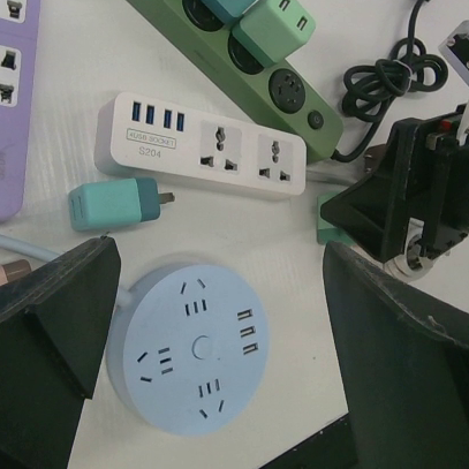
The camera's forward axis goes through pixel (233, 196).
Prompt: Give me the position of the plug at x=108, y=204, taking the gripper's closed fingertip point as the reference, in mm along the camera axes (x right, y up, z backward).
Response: (-66, 12, -107)

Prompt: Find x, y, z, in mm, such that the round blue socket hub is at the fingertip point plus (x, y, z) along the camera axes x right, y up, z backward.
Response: (-24, -78, -136)

